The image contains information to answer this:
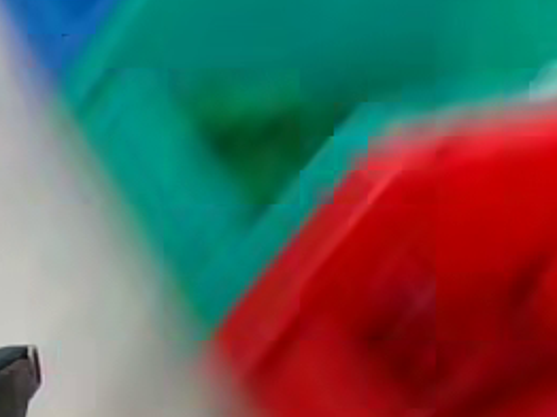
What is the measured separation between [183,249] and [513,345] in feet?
0.291

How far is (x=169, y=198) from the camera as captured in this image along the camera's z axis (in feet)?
0.776

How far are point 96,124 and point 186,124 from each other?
0.029 m

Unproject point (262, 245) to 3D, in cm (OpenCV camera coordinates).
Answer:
(-0.4, 0.9, 20.0)

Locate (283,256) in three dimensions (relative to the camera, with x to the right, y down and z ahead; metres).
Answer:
(0.001, 0.011, 0.192)

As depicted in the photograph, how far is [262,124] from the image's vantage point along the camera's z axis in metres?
0.287

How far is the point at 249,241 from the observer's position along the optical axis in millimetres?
205

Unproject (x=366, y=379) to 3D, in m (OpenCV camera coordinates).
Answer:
(0.019, 0.037, 0.180)

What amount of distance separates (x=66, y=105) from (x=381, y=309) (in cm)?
13.6

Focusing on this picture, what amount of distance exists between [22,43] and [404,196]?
0.626 feet

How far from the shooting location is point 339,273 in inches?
7.35

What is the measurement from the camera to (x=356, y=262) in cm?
18.7

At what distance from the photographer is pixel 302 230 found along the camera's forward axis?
19.0 cm

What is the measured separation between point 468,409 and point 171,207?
0.098 meters

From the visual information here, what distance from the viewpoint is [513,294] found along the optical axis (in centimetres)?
21.7

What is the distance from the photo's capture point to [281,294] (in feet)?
0.620

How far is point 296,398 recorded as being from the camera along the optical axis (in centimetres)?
18.8
